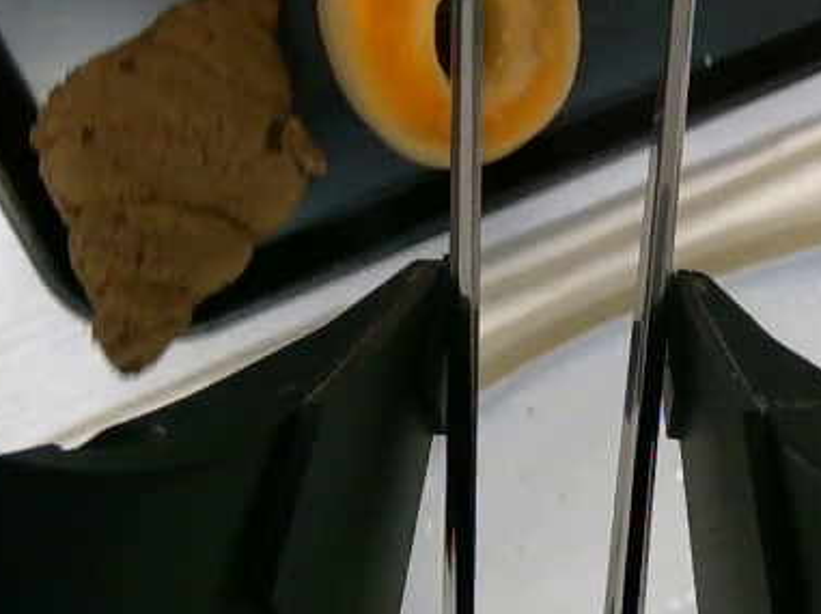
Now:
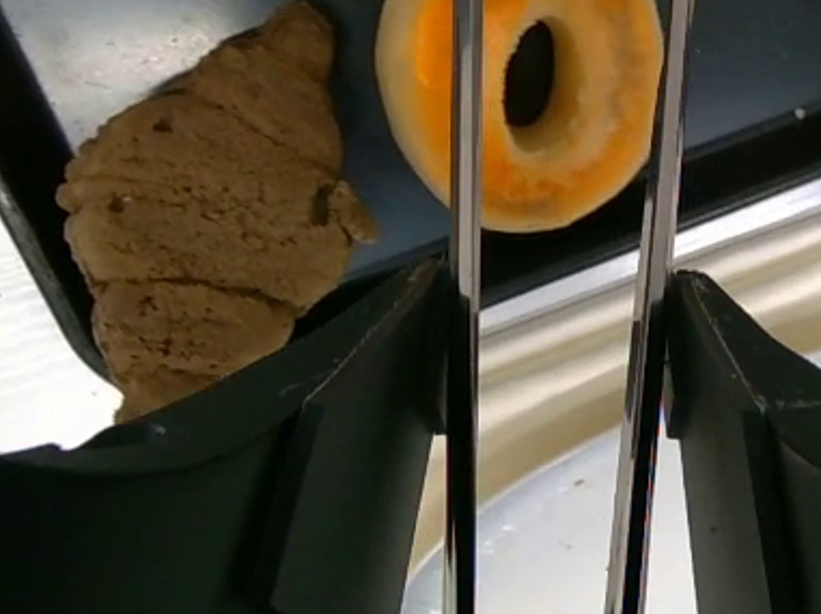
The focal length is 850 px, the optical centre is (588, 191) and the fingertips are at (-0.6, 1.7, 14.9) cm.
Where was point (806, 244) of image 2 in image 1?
[724, 181]
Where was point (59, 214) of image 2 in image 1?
[32, 151]
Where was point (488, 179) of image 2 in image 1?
[427, 111]
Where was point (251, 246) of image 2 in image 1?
[212, 171]
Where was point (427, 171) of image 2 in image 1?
[369, 106]
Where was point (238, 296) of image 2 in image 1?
[202, 215]
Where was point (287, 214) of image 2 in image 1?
[244, 143]
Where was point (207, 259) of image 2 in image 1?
[173, 182]
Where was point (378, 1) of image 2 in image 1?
out of view
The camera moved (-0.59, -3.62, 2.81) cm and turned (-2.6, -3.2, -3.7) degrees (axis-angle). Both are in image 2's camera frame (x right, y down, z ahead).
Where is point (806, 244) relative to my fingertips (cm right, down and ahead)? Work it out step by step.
Match in image 1: (724, 181)
Lens distortion: small
Without the rotation = (724, 181) rotated by (2.6, 3.2, 3.7) degrees = (775, 153)
Shift in y = 153 - 244 = -91 px
Pixels from centre = 153 - 191 = -38 px
Depth = (focal length * move down - pixels from centre * move ahead) / shift = (850 * (-3.62) - (-38) * 2.81) / (-91) = (-3077 - (-106.78)) / (-91) = -2970.22 / (-91) = 32.6 cm
Right of the camera = (x - centre x) * depth / focal length = (806 - 588) * 32.6 / 850 = 8.4 cm
Down from the camera = (y - centre y) * depth / focal length = (244 - 191) * 32.6 / 850 = 2.0 cm
From the fingertips = (right, down, depth) - fingertips = (8.4, 2.0, 32.6) - (-0.6, 1.7, 14.9) = (9.0, 0.3, 17.7) cm
Would the fingertips close on that exact spot? no
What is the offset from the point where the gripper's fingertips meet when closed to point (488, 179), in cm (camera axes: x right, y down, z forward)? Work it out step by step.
Match in image 1: (427, 111)
Lens distortion: small
Without the rotation = (427, 111) rotated by (2.6, 3.2, 3.7) degrees = (482, 64)
Shift in y = 64 - 179 = -115 px
Pixels from centre = 64 - 191 = -127 px
Depth = (focal length * move down - pixels from centre * move ahead) / shift = (850 * (-3.62) - (-127) * 2.81) / (-115) = (-3077 - (-356.87)) / (-115) = -2720.13 / (-115) = 23.7 cm
Right of the camera = (x - centre x) * depth / focal length = (488 - 588) * 23.7 / 850 = -2.8 cm
Down from the camera = (y - centre y) * depth / focal length = (179 - 191) * 23.7 / 850 = -0.3 cm
From the fingertips = (right, down, depth) - fingertips = (-2.8, -0.3, 23.7) - (-0.6, 1.7, 14.9) = (-2.2, -2.0, 8.8) cm
Would the fingertips close on that exact spot? no
